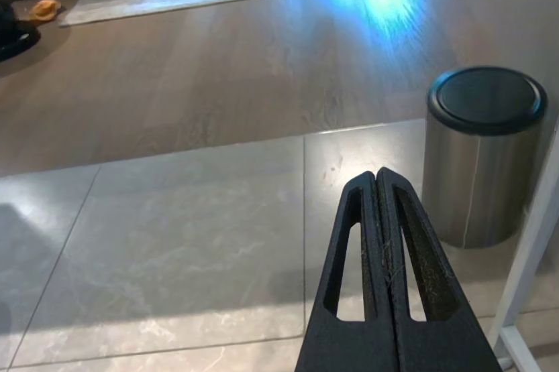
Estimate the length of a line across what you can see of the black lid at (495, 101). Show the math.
Actual span: about 19.7 cm
Edges: (427, 101), (546, 101)
Span in the image = 546 - 427 = 119 px
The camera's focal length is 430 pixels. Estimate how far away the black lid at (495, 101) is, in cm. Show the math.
Distance from the camera = focal length * actual span / span in the image = 430 * 19.7 / 119 = 71.2 cm
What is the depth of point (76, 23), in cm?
178.3
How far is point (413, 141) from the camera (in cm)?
109.8
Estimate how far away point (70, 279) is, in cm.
94.2
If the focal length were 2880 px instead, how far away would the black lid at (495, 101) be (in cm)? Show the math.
Distance from the camera = focal length * actual span / span in the image = 2880 * 19.7 / 119 = 476.8 cm
